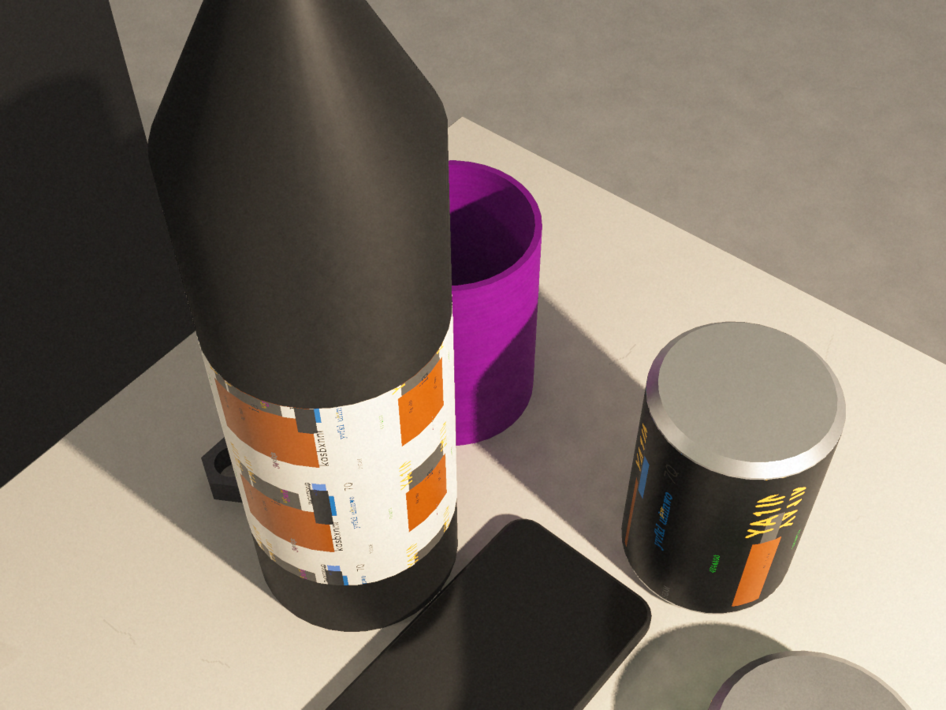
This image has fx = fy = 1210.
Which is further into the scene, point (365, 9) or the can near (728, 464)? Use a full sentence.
Comparing the can near (728, 464) and point (365, 9), the more distant object is the can near (728, 464).

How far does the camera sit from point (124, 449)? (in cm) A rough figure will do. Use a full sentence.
In this image, the depth of point (124, 449) is roughly 57cm.

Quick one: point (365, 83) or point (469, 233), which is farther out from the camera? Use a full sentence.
Out of point (469, 233) and point (365, 83), the one further from the camera is point (469, 233).

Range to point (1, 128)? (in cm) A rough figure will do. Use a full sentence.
The camera sees point (1, 128) at a depth of 91cm.

